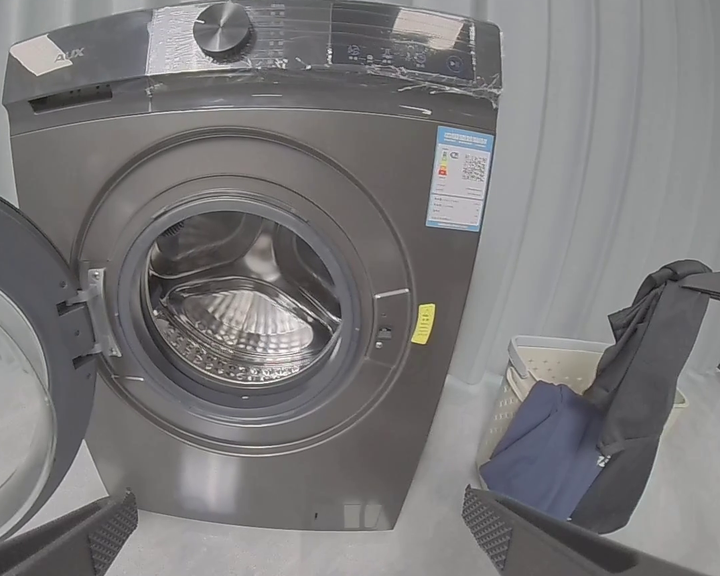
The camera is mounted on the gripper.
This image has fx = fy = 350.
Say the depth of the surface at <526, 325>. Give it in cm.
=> Around 112.3cm
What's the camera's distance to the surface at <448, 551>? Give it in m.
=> Around 0.585m
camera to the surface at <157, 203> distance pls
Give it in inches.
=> Around 14.0in
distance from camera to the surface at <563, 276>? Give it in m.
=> Around 1.147m
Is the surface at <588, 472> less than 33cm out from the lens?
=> No
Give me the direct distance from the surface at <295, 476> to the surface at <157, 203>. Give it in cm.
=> Around 45.8cm
